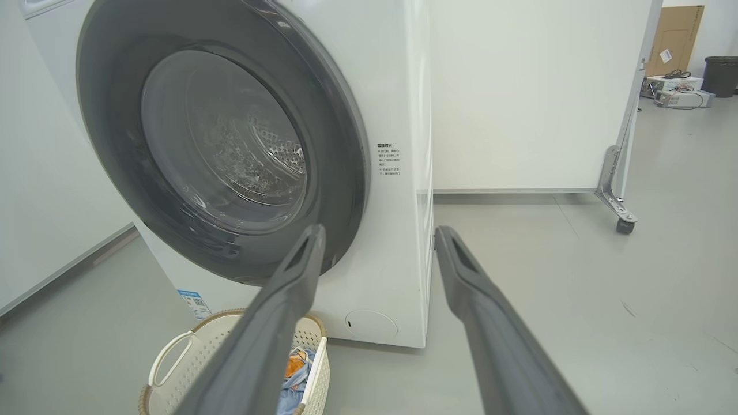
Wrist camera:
Find the depth of pixel <89, 294>. Measure in centimeters. A rough figure will do. Number only.
91

distance from camera to the door near <218, 138>, in centimeters? A rough figure will do. Number only.
47

Please determine how far apart pixel <511, 54> and the door near <218, 138> are. Measure in centimeters. A rough figure will do. Number only.
79

Depth estimate for pixel <366, 189>, please. Measure in centimeters. A rough figure will do. Number only.
39

